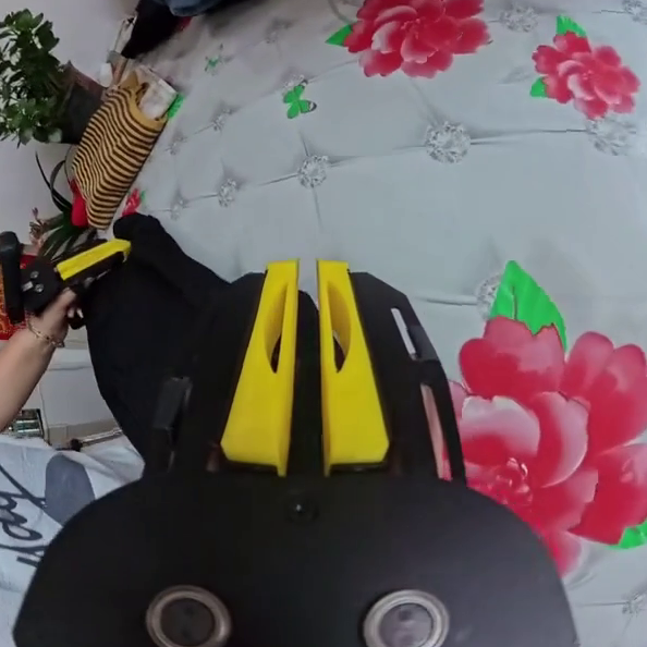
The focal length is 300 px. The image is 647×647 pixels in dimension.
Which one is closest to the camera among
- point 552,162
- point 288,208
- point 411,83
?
point 552,162

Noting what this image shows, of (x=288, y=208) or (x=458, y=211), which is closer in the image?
(x=458, y=211)

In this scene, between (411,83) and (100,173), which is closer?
(411,83)

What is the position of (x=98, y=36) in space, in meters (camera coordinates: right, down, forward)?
(-0.815, -1.021, 0.581)

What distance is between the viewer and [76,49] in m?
0.564

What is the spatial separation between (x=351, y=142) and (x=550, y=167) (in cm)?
15.4

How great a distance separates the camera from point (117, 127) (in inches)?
15.86

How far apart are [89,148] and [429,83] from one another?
0.704 m

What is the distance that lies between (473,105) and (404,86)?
61 millimetres

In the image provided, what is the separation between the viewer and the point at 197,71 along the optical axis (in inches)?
13.99

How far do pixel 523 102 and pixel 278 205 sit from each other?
0.220 meters

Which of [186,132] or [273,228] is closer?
[273,228]

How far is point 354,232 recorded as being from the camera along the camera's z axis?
224 mm

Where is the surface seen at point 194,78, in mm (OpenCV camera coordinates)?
(-204, -389, 359)

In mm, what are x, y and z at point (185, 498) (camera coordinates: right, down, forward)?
(-24, 34, 49)

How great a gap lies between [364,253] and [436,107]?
12.4cm

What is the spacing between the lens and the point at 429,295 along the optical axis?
0.641 ft

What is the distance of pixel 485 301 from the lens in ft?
0.577

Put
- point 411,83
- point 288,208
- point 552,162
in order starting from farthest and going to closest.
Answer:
point 288,208, point 411,83, point 552,162

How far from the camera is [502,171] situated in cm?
16.2

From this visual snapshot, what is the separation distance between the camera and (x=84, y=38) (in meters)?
0.552

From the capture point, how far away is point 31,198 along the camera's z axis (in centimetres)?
77.7

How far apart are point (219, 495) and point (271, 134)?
1.033 feet
